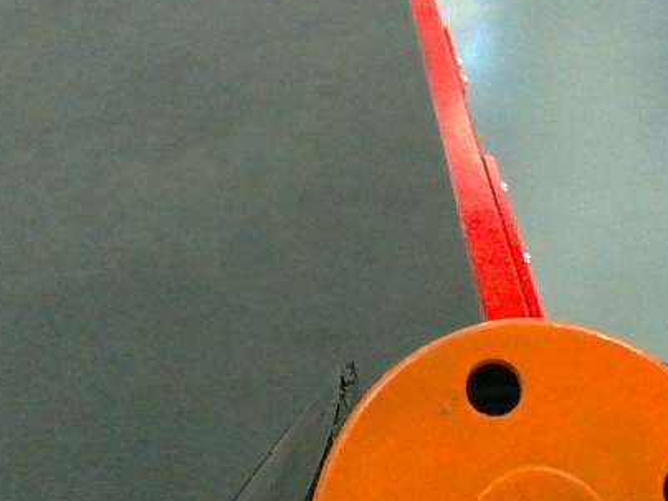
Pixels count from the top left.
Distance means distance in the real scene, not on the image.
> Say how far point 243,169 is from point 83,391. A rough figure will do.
approximately 23 cm
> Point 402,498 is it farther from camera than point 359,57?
no
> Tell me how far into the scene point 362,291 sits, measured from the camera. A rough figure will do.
approximately 42 cm
